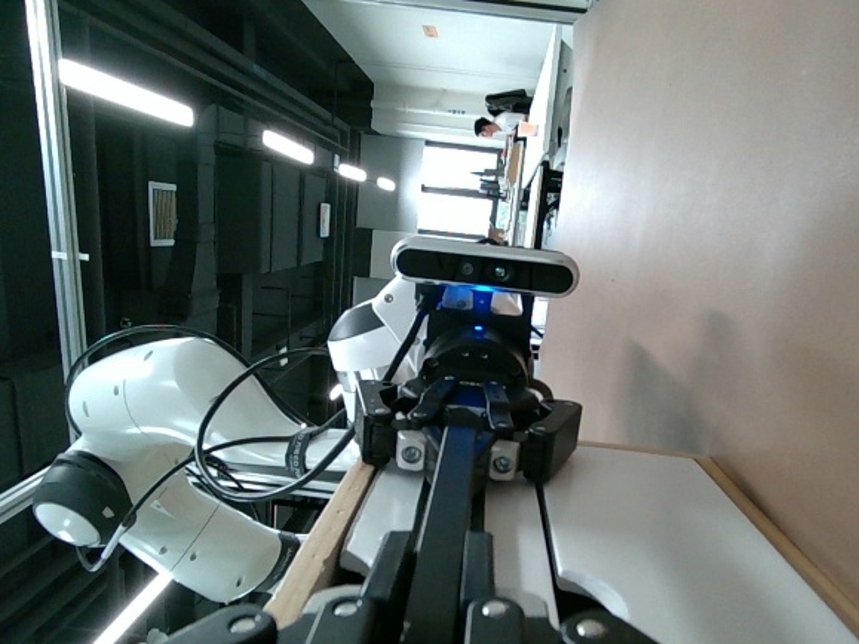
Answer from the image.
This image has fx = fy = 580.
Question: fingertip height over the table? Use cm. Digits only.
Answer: 15.9

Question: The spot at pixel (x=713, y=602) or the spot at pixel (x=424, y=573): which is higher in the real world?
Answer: spot at pixel (x=424, y=573)

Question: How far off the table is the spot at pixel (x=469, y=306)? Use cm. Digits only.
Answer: 16.3

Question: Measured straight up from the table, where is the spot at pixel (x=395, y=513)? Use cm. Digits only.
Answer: 18.2

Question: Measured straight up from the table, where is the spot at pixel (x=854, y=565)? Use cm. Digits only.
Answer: 0.0

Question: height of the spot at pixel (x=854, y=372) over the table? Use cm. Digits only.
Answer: 0.0

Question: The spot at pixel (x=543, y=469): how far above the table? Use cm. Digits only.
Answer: 11.7

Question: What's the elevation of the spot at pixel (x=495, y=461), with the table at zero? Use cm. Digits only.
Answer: 14.1

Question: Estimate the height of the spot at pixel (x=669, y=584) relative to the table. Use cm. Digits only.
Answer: 7.3

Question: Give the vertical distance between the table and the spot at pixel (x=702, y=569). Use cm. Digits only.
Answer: 5.7

